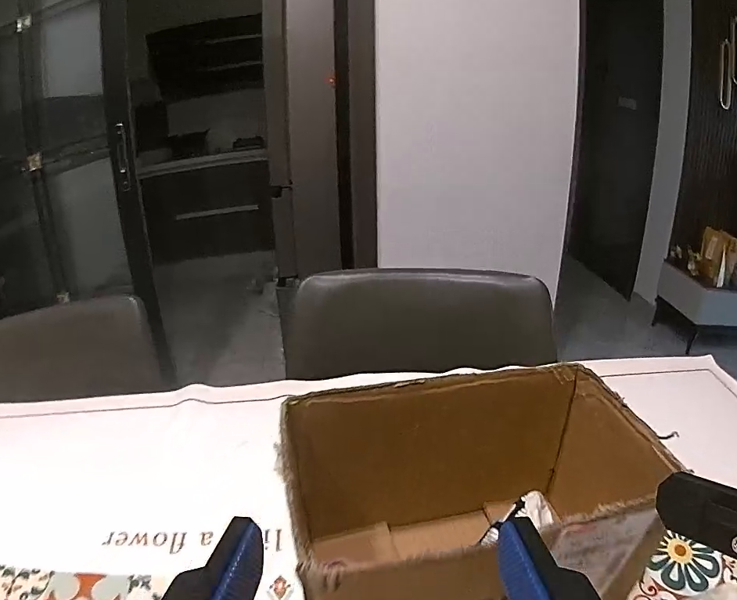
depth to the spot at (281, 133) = 1.48 meters.
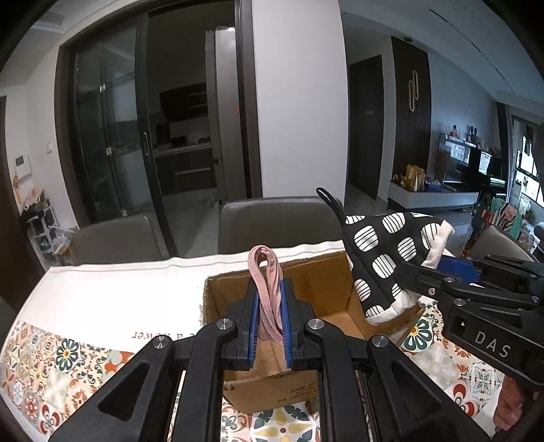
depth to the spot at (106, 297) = 0.39 meters.
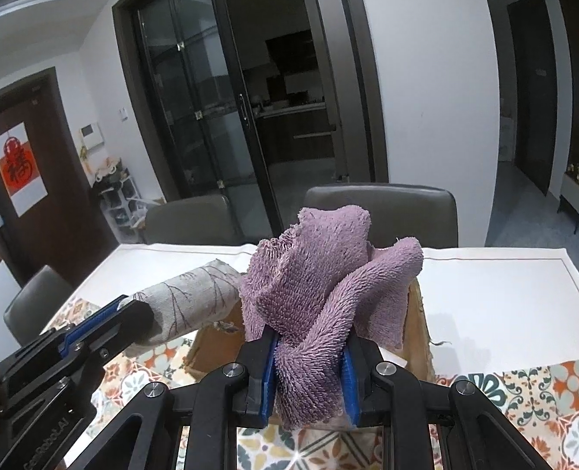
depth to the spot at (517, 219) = 1.55 meters.
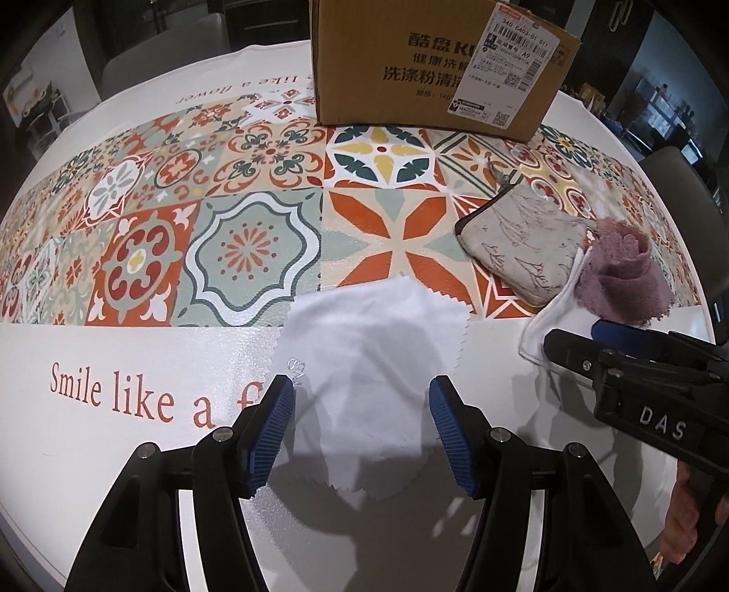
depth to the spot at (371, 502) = 0.11 meters.
